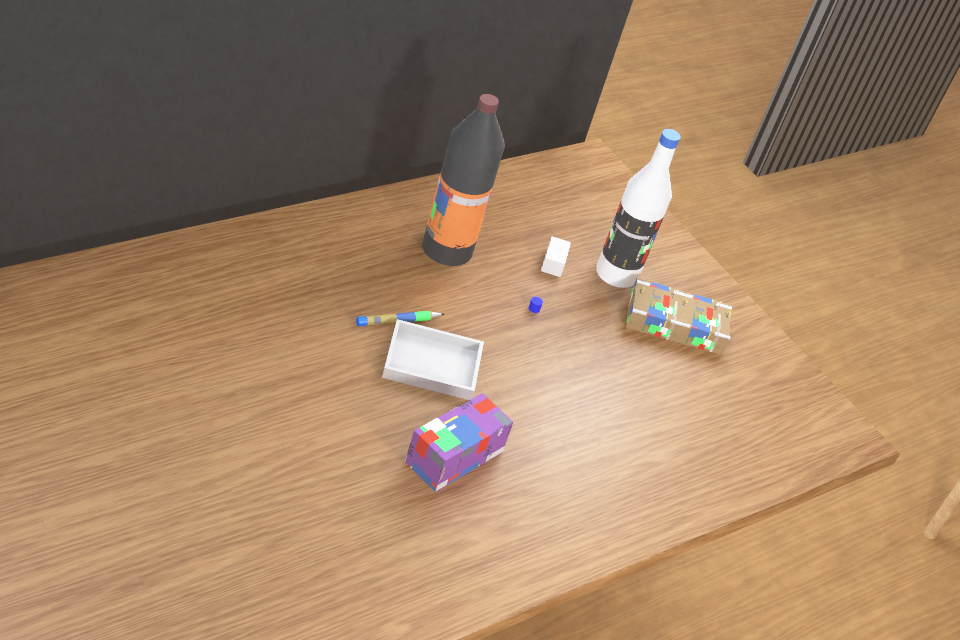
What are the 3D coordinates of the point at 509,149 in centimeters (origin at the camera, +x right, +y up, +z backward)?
(5.6, 32.2, -276.4)

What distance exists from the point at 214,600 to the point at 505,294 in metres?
0.784

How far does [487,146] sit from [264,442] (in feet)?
1.925

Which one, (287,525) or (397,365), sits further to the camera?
(397,365)

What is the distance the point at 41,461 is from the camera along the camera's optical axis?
1.965 meters

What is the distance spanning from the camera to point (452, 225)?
2.386 metres

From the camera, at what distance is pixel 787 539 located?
3000 mm

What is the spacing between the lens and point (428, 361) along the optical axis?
2.266m

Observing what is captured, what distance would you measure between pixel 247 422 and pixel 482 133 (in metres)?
0.582

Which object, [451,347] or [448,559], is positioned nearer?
[448,559]

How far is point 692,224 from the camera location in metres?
3.706

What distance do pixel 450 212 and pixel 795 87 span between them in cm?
165.8

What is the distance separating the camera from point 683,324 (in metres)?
2.408

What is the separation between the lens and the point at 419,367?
225.2cm

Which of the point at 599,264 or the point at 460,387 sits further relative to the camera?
the point at 599,264

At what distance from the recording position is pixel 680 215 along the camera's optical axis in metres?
3.722

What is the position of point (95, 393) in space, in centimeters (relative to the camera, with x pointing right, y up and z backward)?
(-54.5, -10.4, -207.2)
